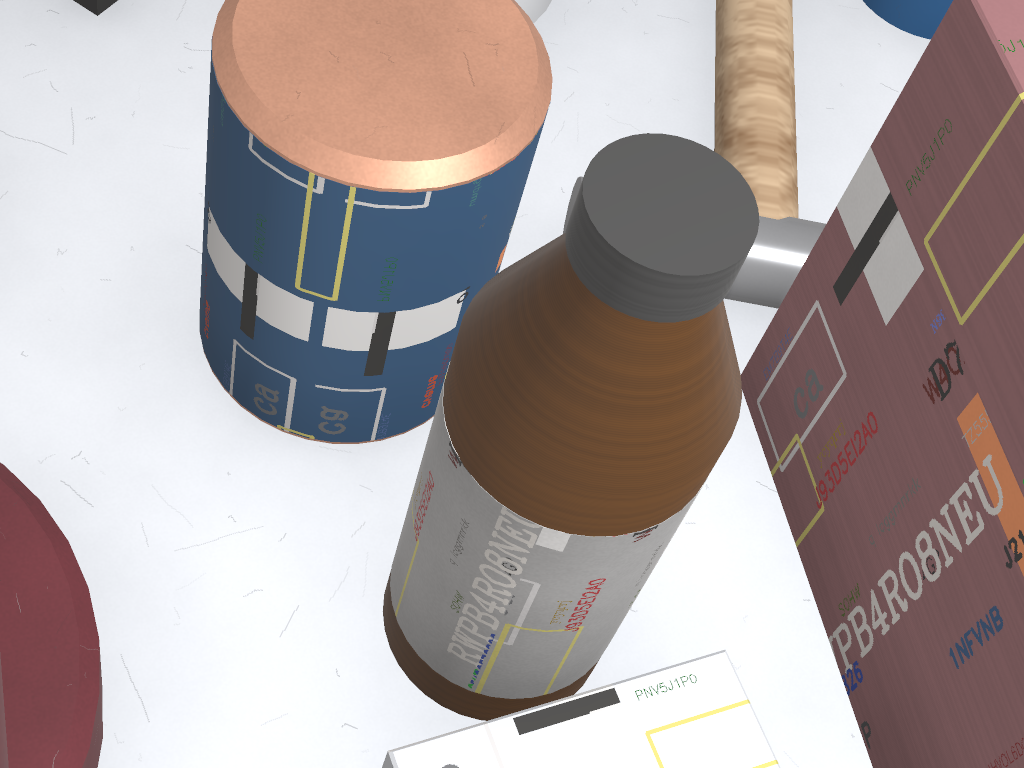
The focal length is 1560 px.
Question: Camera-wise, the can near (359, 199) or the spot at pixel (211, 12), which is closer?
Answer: the can near (359, 199)

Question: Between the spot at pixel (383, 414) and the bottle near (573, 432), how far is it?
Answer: 5.0 in

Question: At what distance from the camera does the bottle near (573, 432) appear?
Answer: 10.8 in

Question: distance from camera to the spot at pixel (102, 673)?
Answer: 14.2 in

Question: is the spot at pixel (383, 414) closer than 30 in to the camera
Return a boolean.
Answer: true

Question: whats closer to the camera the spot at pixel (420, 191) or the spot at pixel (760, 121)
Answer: the spot at pixel (420, 191)

